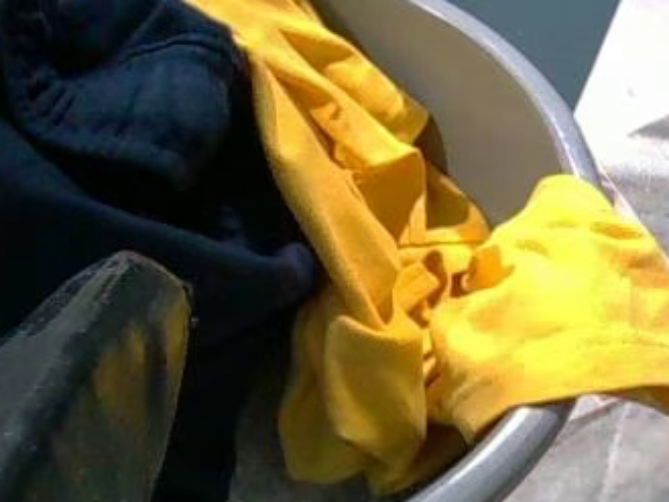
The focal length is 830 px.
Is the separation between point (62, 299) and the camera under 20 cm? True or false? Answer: True.
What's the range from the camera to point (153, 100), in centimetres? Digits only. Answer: 24
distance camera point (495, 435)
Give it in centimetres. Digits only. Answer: 25
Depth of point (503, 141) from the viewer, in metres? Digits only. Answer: 0.37
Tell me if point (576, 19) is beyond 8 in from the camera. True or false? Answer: True.
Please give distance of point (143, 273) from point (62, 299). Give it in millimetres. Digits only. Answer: 11
